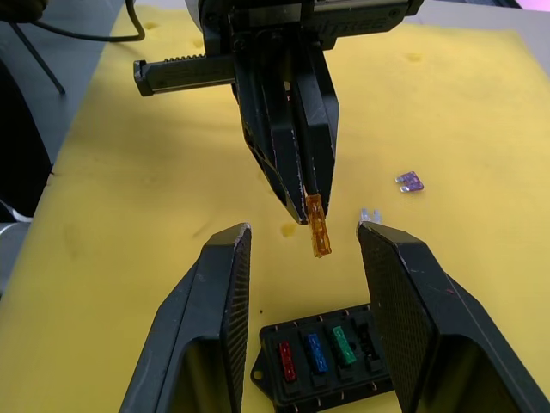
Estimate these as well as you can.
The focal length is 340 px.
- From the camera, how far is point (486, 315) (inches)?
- Point (486, 315) is at a depth of 2.5 inches.
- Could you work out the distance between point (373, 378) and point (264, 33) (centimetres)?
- The 3D distance between point (373, 378) and point (264, 33) comes to 17.5 centimetres.
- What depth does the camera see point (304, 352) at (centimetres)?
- The distance between the lens and point (304, 352) is 18.4 centimetres.
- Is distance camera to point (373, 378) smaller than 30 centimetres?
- Yes.
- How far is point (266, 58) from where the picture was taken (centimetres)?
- Measured from the camera, point (266, 58) is 12.8 centimetres away.
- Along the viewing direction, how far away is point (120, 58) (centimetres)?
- The camera is separated from point (120, 58) by 33.4 centimetres.
